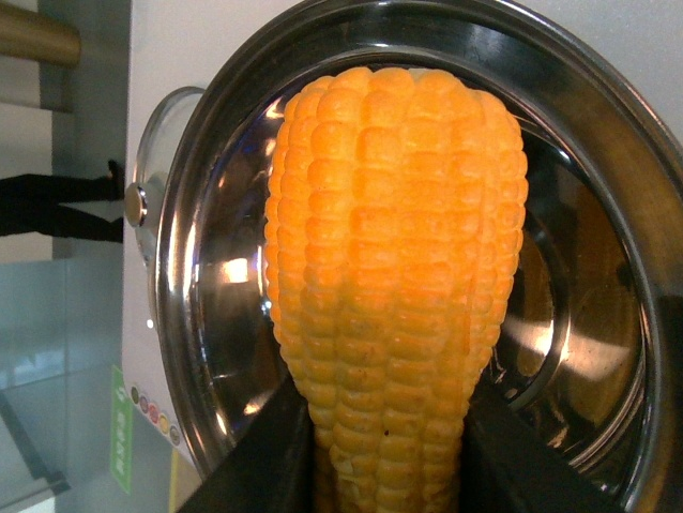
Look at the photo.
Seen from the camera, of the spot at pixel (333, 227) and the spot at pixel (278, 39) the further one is the spot at pixel (278, 39).
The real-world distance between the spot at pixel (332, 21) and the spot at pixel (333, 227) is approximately 99 millimeters.
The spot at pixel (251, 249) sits 225 millimeters from the camera.
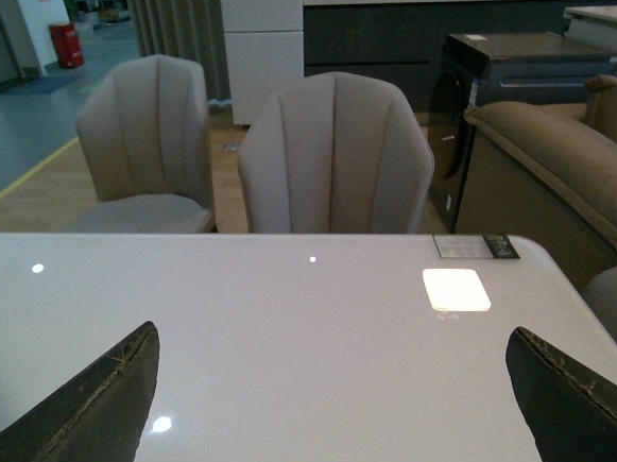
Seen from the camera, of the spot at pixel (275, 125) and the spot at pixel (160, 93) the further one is the spot at pixel (160, 93).
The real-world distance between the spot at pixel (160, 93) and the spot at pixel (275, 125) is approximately 504 millimeters.
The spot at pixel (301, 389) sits 521 millimeters from the camera.
